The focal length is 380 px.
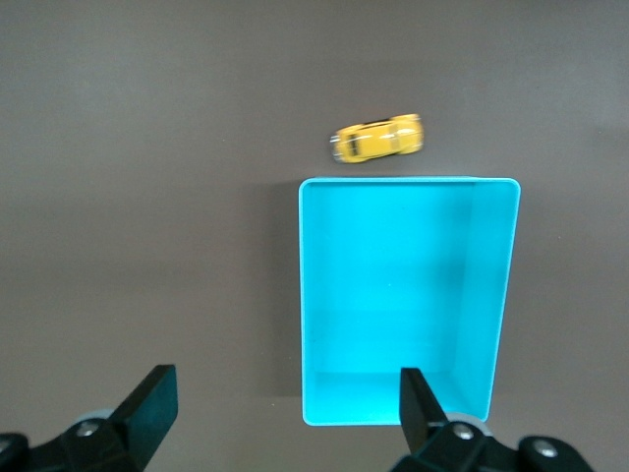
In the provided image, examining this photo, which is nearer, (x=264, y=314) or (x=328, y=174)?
(x=328, y=174)

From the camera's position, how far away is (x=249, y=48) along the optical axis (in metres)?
0.47

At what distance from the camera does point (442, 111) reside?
0.48 m

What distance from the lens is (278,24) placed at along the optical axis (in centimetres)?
45.9

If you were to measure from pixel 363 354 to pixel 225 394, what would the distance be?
22.5 cm

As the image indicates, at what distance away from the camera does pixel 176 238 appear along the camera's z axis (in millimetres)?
528

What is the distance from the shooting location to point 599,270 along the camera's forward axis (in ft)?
1.76

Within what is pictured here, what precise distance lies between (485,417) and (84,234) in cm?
59.2

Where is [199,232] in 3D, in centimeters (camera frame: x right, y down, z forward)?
(-16.3, -0.7, 52.5)

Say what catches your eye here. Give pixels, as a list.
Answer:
- bin (310,295)

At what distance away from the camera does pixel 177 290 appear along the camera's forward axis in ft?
1.80

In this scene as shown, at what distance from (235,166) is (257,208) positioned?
6.3 centimetres

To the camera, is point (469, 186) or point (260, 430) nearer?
point (469, 186)

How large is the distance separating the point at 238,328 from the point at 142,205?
0.729ft

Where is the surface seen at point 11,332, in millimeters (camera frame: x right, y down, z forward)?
(-459, 143, 566)

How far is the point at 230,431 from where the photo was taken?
610 millimetres

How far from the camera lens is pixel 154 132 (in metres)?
0.49

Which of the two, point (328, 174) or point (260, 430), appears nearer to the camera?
point (328, 174)
